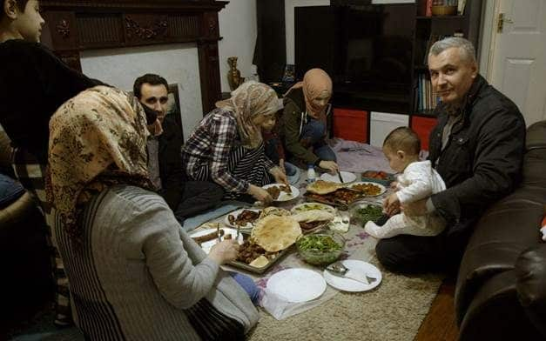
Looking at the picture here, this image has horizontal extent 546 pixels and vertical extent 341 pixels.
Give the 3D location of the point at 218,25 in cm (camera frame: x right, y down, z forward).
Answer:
(-53, -139, 403)

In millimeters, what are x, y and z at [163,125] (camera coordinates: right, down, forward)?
(-675, -276, 2578)

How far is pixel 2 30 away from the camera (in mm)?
1423

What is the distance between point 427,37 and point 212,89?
2106 mm

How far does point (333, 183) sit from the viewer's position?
2840 mm

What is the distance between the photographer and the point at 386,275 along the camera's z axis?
2035 millimetres

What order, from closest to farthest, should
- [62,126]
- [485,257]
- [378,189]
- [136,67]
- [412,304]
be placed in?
[62,126] → [485,257] → [412,304] → [378,189] → [136,67]

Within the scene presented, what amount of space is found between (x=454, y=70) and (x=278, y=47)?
320cm

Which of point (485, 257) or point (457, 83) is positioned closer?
point (485, 257)

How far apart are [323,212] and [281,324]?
2.66 feet

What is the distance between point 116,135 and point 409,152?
150 centimetres

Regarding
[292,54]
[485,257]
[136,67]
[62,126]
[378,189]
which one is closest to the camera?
[62,126]

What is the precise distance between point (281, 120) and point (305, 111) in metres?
0.25

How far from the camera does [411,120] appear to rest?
4031 millimetres

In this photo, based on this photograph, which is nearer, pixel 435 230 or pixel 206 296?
pixel 206 296

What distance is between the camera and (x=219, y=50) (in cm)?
431

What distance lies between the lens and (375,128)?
14.2 ft

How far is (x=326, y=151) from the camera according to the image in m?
3.66

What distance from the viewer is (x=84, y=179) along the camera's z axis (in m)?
1.08

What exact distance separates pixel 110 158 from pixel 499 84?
3.83 metres

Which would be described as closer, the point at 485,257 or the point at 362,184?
the point at 485,257

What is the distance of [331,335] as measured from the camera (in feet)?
5.45

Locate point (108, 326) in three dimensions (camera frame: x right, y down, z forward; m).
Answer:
(-0.49, 0.47, 1.26)
